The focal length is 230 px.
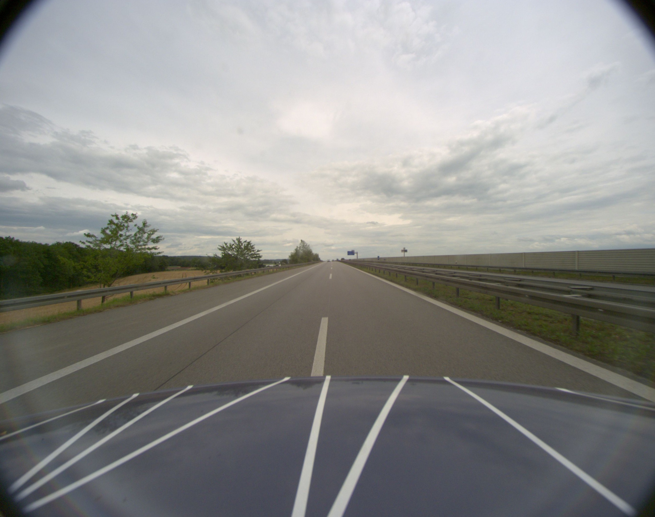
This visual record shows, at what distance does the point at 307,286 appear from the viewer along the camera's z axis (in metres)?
13.8

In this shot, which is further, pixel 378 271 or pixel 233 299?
pixel 378 271

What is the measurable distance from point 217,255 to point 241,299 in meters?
23.8

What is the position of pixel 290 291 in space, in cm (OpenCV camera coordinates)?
(-199, 162, 1207)

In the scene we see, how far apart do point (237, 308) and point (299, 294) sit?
3.34m

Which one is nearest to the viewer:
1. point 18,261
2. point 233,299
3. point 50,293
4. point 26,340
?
point 26,340

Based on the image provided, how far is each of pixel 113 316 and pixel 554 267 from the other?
30819 mm

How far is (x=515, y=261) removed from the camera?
25263mm

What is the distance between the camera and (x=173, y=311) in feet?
26.6

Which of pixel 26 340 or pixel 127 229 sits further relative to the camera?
pixel 127 229

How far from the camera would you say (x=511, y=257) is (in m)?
25.9

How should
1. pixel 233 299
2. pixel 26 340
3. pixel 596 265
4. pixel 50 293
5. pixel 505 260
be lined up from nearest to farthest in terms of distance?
pixel 26 340, pixel 233 299, pixel 596 265, pixel 505 260, pixel 50 293

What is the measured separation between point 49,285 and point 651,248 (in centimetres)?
12595

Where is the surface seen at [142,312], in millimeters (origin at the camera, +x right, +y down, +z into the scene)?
(-6635, 1841, 8209)

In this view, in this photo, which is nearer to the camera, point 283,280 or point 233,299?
point 233,299

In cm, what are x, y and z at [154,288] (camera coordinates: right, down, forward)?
(-820, 127, 1081)

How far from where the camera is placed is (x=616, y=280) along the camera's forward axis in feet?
50.2

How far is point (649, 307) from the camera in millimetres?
4269

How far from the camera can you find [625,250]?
1597 centimetres

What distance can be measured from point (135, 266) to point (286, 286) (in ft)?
29.9

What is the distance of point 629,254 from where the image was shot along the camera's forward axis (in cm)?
1579

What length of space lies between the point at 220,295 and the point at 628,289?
21.1 metres

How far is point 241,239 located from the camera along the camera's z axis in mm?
30000
